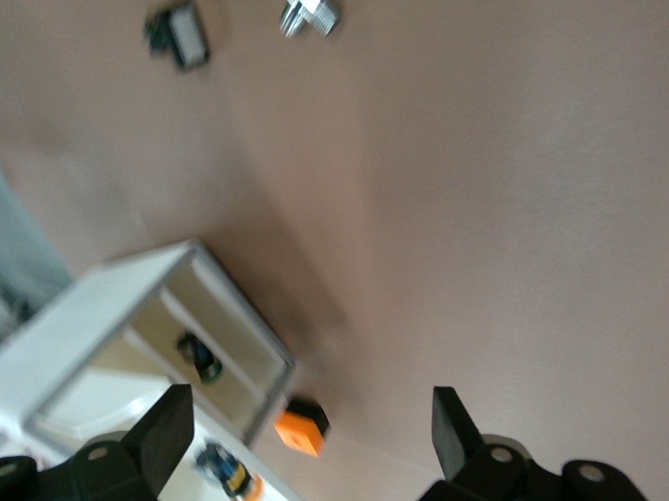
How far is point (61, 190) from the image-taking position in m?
0.665

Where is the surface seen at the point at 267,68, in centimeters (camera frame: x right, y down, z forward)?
(-6.4, -16.9, 36.4)

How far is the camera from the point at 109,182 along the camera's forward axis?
1.935ft

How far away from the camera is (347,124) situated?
1.198 ft

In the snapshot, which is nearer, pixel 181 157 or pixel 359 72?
pixel 359 72

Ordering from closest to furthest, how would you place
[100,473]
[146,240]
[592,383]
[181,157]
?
[100,473], [592,383], [181,157], [146,240]

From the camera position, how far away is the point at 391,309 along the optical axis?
501 millimetres

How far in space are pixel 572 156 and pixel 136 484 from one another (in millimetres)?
330

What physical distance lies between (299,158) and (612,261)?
300 mm

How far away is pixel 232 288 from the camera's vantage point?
2.015ft

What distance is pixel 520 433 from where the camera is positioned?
1.820 feet

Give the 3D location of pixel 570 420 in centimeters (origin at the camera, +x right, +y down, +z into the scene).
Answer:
(28.5, 20.3, 49.3)

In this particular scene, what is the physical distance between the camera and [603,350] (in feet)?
1.325

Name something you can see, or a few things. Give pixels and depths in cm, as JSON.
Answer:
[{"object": "orange cube", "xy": [298, 428], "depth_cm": 77.4}]

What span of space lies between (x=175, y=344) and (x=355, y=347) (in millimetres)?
262

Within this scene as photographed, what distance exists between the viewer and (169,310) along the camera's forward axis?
21.67 inches

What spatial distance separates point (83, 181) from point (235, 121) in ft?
1.148
